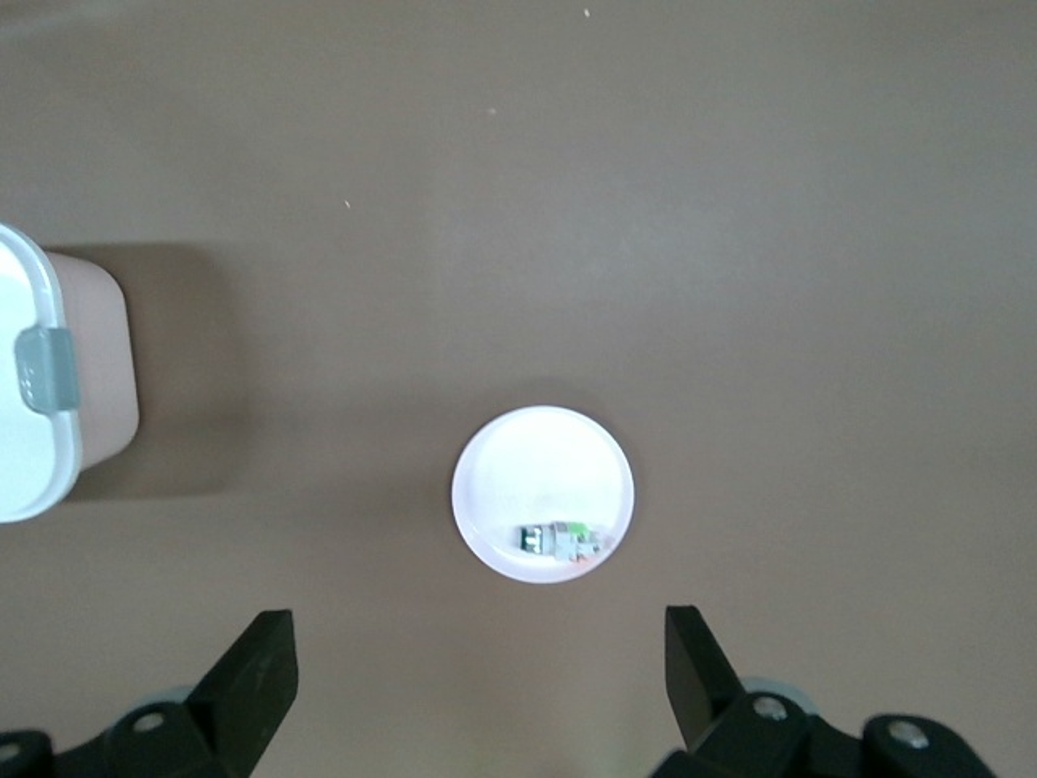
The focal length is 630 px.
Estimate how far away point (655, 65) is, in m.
0.600
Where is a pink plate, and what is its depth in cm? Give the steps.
Location: (535, 462)
Endpoints: (479, 431), (606, 558)
Span in the image = sqrt((606 - 479)^2 + (558 - 431)^2) = 180 px
True span: about 18.4 cm
Depth = focal length * true span / span in the image = 630 * 18.4 / 180 = 64.4 cm
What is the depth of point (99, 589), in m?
0.661
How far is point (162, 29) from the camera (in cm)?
59.0
